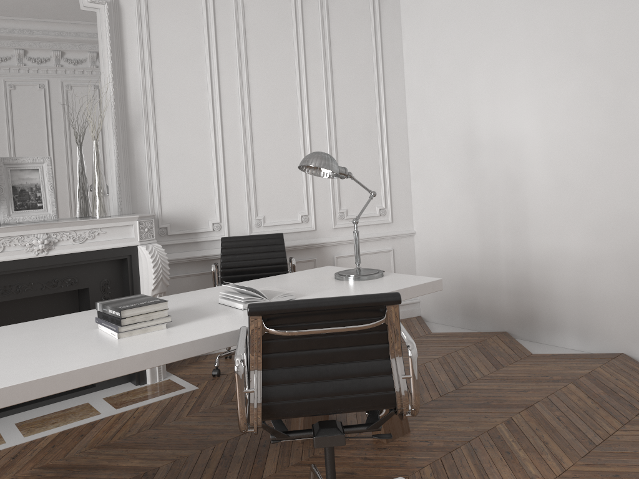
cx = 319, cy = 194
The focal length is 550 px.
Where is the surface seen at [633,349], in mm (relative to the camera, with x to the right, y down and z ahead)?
(2104, 1037, 3693)

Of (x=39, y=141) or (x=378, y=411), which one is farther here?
(x=39, y=141)

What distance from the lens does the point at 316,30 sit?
4740mm

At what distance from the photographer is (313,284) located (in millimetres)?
2909

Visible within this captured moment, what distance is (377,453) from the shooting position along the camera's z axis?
8.46 ft

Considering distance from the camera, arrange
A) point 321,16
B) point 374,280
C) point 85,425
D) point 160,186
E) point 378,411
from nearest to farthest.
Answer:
point 378,411 → point 374,280 → point 85,425 → point 160,186 → point 321,16

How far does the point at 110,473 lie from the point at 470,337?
110 inches

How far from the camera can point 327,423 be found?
6.33 ft

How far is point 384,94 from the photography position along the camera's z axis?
4987mm

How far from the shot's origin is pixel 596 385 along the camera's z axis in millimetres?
3215

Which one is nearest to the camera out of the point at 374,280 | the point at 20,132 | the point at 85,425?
the point at 374,280

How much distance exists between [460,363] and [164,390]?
77.7 inches

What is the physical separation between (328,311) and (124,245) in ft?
7.59

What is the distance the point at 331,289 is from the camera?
274cm

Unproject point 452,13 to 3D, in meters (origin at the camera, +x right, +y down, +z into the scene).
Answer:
(1.12, -1.53, 4.64)

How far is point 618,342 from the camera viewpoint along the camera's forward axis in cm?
377

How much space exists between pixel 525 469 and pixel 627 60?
8.77ft

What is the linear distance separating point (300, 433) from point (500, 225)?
297cm

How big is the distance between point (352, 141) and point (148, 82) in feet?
5.80

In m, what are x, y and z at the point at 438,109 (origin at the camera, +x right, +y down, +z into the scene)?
(1.04, -0.75, 4.82)

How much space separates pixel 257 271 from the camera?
4118 millimetres

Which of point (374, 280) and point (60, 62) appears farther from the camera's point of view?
point (60, 62)

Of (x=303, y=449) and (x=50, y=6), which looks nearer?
(x=303, y=449)
